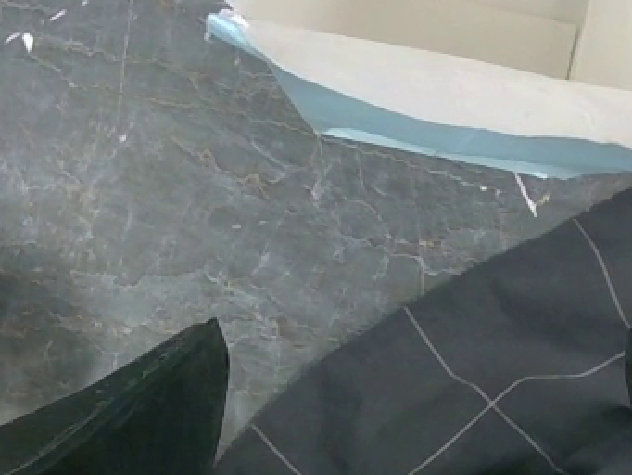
deeper object, point (317, 368) vs point (60, 453):
point (317, 368)
point (176, 47) to point (317, 368) straight line:
15.9 centimeters
measured depth of point (176, 47):
37.5 centimeters
